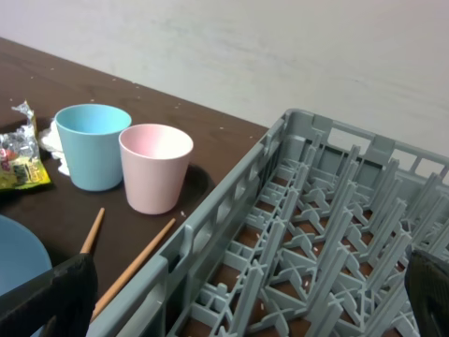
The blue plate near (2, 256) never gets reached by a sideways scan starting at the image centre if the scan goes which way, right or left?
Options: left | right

right

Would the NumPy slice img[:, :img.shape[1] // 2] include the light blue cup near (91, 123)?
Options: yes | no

yes

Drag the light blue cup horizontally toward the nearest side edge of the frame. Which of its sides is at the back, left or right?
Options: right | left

right

